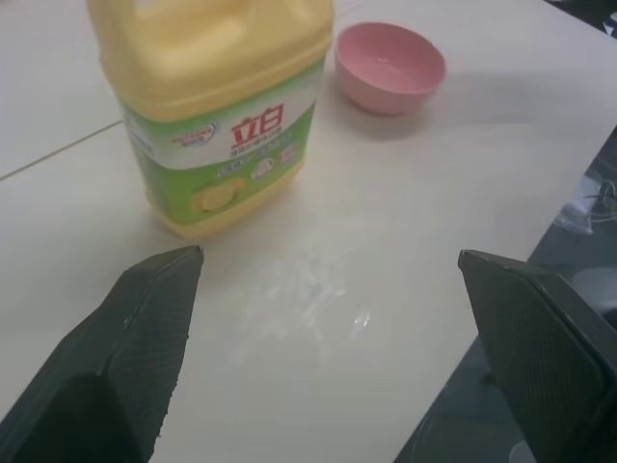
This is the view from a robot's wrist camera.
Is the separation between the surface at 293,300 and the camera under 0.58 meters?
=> Yes
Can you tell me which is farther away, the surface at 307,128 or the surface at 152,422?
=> The surface at 307,128
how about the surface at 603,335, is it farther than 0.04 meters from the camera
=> Yes
